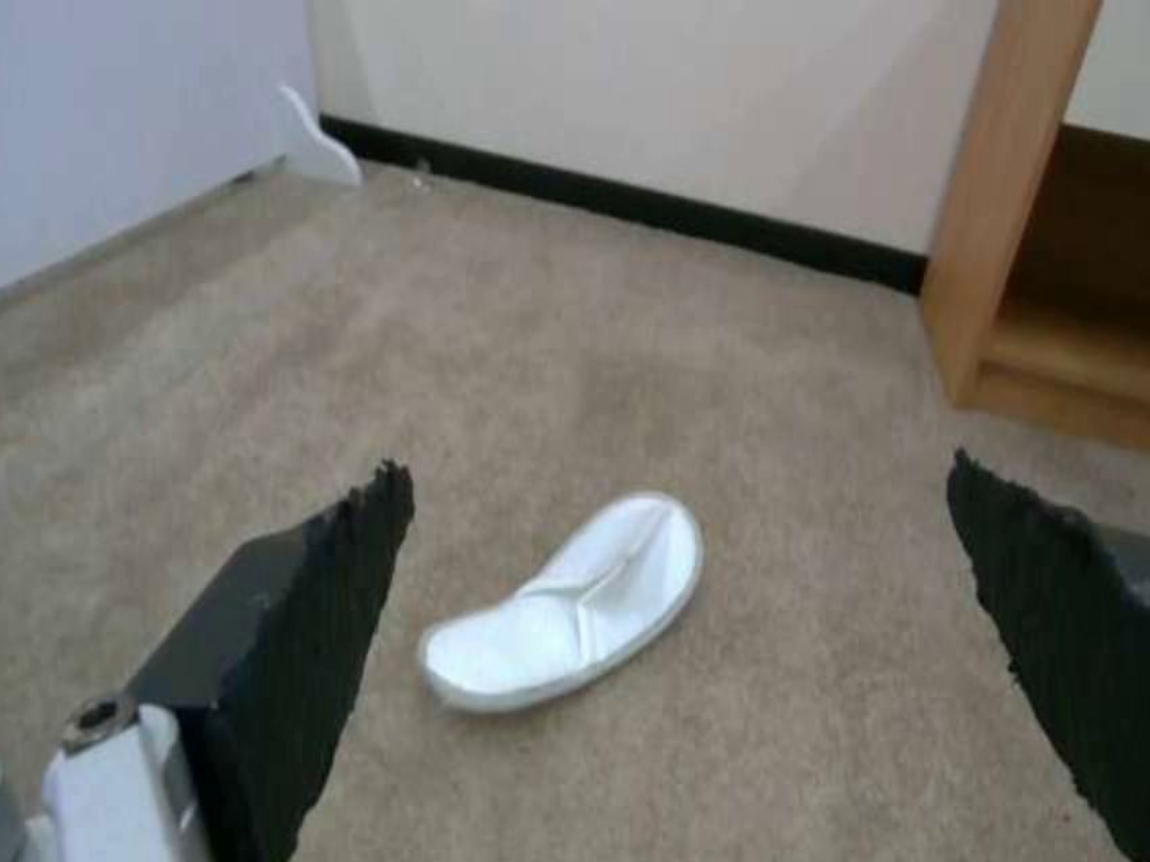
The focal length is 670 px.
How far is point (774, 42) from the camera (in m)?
1.03
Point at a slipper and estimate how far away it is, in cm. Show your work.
Position in the image: (568, 606)
Opposite edges: (446, 703), (697, 526)
Span in the image = √((697 - 446)² + (703 - 526)²) = 307 px
Real span ≈ 25.1 cm
Depth = focal length × real span / span in the image = 670 × 25.1 / 307 = 54.8 cm
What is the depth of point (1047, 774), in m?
0.51
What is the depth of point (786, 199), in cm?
112.2
